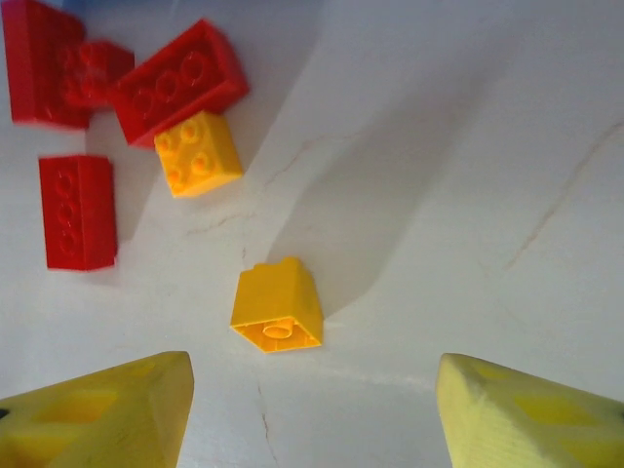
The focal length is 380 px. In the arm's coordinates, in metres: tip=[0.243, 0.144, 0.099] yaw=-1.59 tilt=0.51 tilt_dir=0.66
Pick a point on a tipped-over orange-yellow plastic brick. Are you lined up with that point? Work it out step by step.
Tipped-over orange-yellow plastic brick: at (278, 305)
Where the gripper would land: (377, 294)
Gap right in the image: about -0.037 m
Gap up in the image: about -0.002 m
Image right, in the arm's axes = (cos(yaw), sin(yaw)) = (cos(-1.59), sin(-1.59)) = (-0.019, -1.000)
Image up, in the arm's axes = (-sin(yaw), cos(yaw)) = (1.000, -0.019)
Move = gap right * image right + gap up * image up = -0.037 * (-0.019, -1.000) + (-0.002) * (1.000, -0.019) = (-0.001, 0.037) m
Target = tip + move = (0.243, 0.144) + (-0.001, 0.037) = (0.242, 0.181) m
Length of the move = sqrt((-0.001)^2 + 0.037^2) = 0.037 m
Lined up (within 0.02 m)? 0.037 >= 0.02, so no
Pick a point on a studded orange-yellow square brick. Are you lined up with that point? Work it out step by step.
Studded orange-yellow square brick: at (197, 152)
Where the gripper would land: (377, 294)
Gap right in the image: about -0.081 m
Gap up in the image: about 0.065 m
Image right, in the arm's axes = (cos(yaw), sin(yaw)) = (cos(-1.59), sin(-1.59)) = (-0.019, -1.000)
Image up, in the arm's axes = (-sin(yaw), cos(yaw)) = (1.000, -0.019)
Move = gap right * image right + gap up * image up = -0.081 * (-0.019, -1.000) + 0.065 * (1.000, -0.019) = (0.067, 0.080) m
Target = tip + move = (0.243, 0.144) + (0.067, 0.080) = (0.310, 0.224) m
Length of the move = sqrt(0.067^2 + 0.080^2) = 0.104 m
Lined up (within 0.02 m)? 0.104 >= 0.02, so no
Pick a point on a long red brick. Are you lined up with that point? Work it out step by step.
Long red brick: at (180, 79)
Where the gripper would land: (377, 294)
Gap right in the image: about -0.088 m
Gap up in the image: about 0.098 m
Image right, in the arm's axes = (cos(yaw), sin(yaw)) = (cos(-1.59), sin(-1.59)) = (-0.019, -1.000)
Image up, in the arm's axes = (-sin(yaw), cos(yaw)) = (1.000, -0.019)
Move = gap right * image right + gap up * image up = -0.088 * (-0.019, -1.000) + 0.098 * (1.000, -0.019) = (0.100, 0.086) m
Target = tip + move = (0.243, 0.144) + (0.100, 0.086) = (0.343, 0.230) m
Length of the move = sqrt(0.100^2 + 0.086^2) = 0.132 m
Lined up (within 0.02 m)? 0.132 >= 0.02, so no
